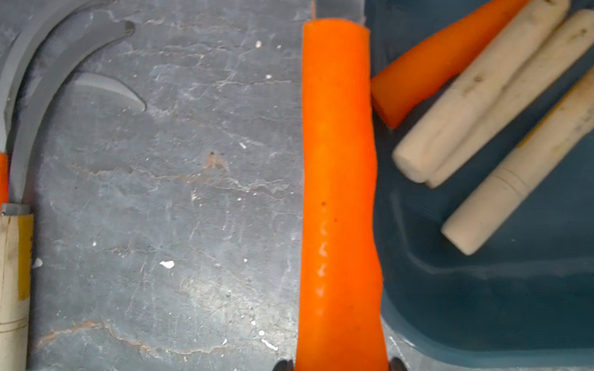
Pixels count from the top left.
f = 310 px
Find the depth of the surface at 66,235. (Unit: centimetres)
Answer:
27.5 centimetres
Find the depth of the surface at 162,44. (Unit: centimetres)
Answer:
25.4 centimetres
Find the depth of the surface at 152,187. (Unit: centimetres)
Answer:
25.5 centimetres
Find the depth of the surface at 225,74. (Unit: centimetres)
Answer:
24.0 centimetres
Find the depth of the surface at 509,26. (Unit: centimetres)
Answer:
15.8 centimetres
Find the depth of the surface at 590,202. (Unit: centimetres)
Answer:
16.8 centimetres
